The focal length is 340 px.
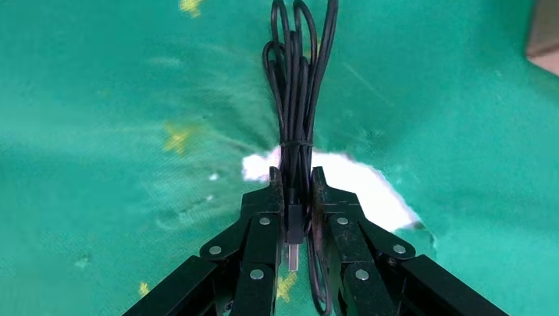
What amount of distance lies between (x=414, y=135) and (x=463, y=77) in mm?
51

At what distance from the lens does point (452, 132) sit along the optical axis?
20.0cm

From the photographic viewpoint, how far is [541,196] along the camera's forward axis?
0.717 feet

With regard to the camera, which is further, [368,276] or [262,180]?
[262,180]

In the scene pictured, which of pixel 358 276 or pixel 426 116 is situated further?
pixel 426 116

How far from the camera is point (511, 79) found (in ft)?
0.714

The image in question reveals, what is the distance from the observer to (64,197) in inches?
5.43

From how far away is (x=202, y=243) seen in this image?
153 mm

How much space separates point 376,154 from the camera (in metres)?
0.184

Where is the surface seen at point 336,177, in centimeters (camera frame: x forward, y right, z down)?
(17.6, 2.9, 1.0)

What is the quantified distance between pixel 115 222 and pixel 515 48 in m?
0.253

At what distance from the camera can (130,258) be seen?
14.4 cm

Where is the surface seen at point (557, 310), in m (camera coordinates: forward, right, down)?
(0.215, 0.178, 0.098)

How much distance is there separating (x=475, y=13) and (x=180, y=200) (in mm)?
205

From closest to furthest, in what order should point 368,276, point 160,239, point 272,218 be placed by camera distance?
point 368,276 → point 272,218 → point 160,239

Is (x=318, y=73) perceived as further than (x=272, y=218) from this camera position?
Yes

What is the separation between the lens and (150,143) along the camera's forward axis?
0.150m

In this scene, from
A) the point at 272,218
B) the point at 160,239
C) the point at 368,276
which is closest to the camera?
the point at 368,276

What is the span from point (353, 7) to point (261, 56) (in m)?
0.060

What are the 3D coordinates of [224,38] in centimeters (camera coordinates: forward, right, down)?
(16.4, -2.6, -5.7)

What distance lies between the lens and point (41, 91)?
13.9 cm

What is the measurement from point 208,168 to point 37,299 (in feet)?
0.286

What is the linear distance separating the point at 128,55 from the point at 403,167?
14.9cm
